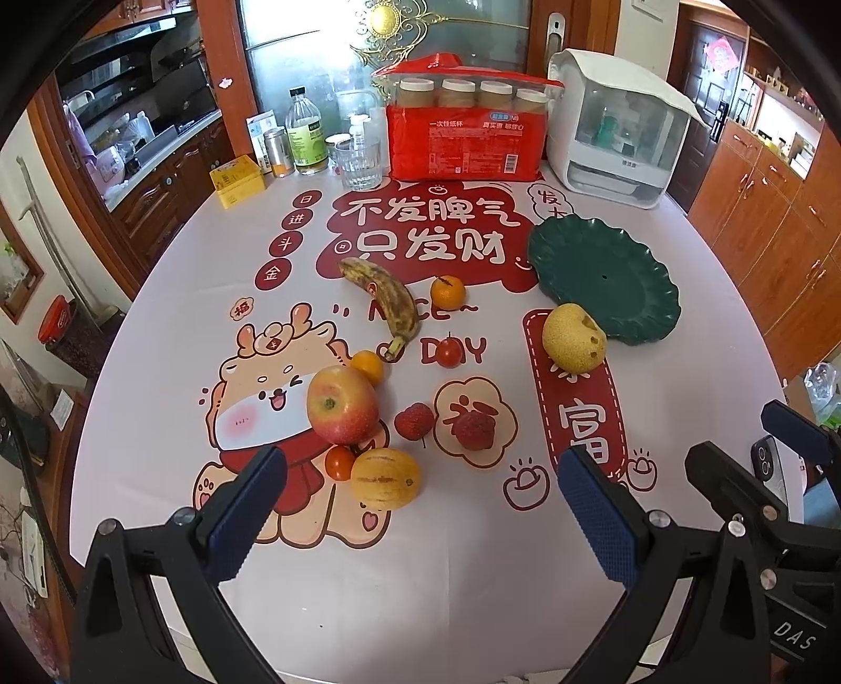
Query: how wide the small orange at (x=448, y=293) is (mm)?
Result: 39
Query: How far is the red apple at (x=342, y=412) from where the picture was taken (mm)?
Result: 250
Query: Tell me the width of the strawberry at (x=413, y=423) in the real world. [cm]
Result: 3.4
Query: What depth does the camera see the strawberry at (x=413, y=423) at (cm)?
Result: 26.8
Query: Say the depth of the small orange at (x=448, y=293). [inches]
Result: 13.5
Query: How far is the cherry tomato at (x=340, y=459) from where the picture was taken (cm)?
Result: 25.5
